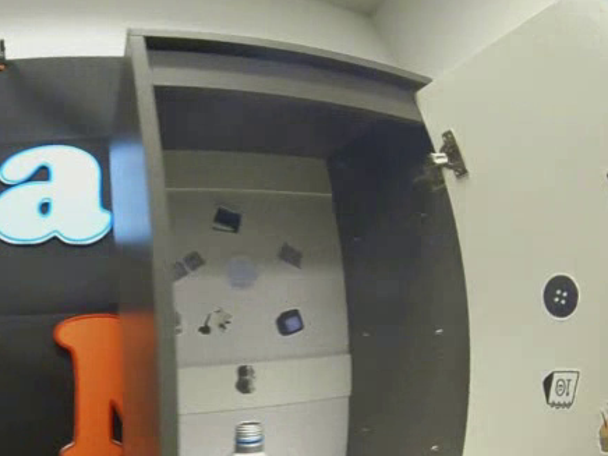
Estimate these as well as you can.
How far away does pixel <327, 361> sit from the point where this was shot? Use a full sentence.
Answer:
The distance between the lens and pixel <327, 361> is 68.1 centimetres.
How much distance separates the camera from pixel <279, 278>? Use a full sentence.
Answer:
Measured from the camera, pixel <279, 278> is 69.5 centimetres away.
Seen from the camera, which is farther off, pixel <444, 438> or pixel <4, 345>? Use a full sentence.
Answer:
Between pixel <444, 438> and pixel <4, 345>, the object deeper in the scene is pixel <4, 345>.
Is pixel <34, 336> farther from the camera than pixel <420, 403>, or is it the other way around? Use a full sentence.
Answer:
Between pixel <34, 336> and pixel <420, 403>, the greater distance from the camera belongs to pixel <34, 336>.
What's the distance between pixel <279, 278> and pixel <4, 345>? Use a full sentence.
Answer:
Measured in 3D, the distance from pixel <279, 278> to pixel <4, 345> is 49.2 centimetres.
